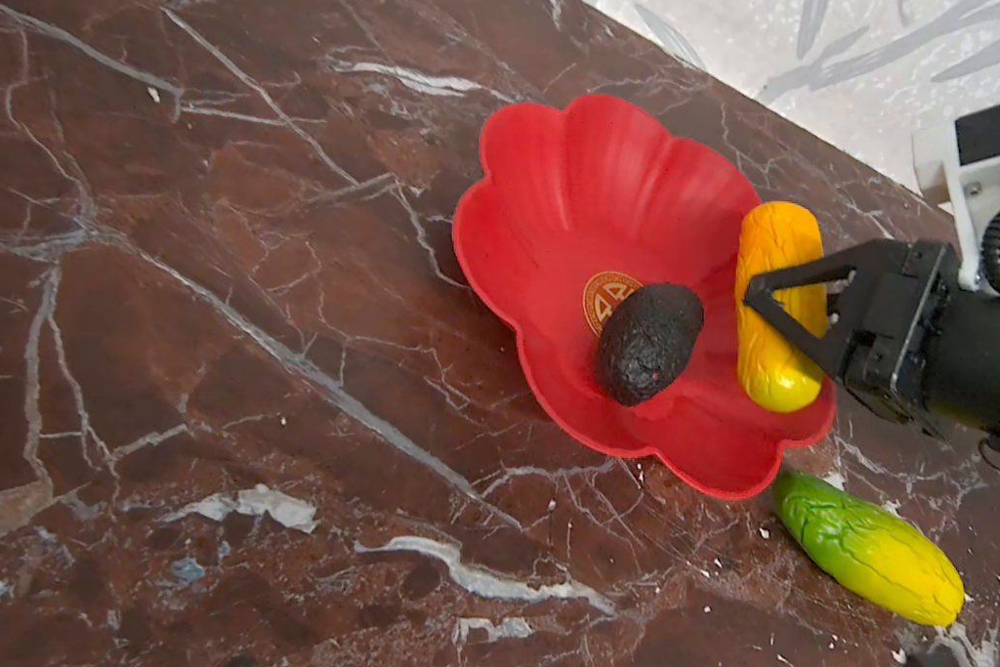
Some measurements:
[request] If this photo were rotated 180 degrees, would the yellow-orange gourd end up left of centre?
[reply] yes
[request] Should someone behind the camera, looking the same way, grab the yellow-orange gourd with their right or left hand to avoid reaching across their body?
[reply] right
